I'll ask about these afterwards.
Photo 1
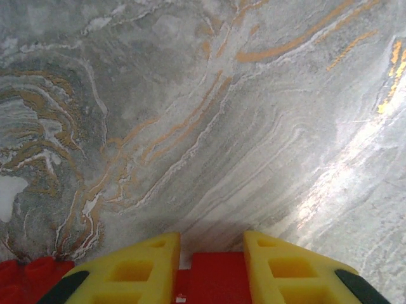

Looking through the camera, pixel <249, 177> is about 9 cm away.
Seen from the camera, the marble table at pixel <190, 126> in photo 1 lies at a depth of 9 cm.
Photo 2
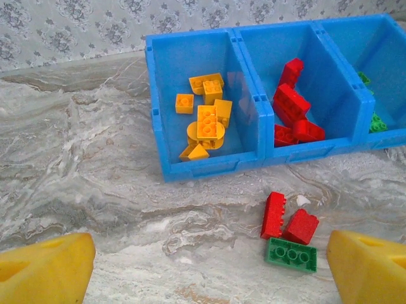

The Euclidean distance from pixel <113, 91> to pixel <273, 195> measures 37 cm.
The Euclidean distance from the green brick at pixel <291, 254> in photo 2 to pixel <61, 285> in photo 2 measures 32 cm.
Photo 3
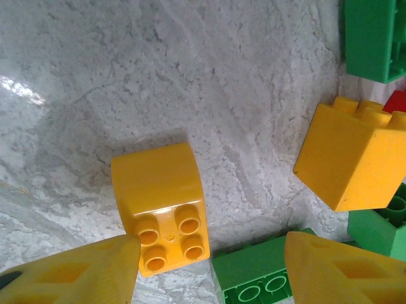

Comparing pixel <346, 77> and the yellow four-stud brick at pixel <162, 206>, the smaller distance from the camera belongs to the yellow four-stud brick at pixel <162, 206>.
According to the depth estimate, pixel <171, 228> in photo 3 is 10 cm from the camera.
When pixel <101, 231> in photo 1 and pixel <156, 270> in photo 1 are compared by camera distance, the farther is pixel <101, 231> in photo 1.
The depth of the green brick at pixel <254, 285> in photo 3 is 13 cm.
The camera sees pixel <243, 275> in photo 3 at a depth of 13 cm.
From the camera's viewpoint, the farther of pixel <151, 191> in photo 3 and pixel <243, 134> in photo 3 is pixel <243, 134> in photo 3.
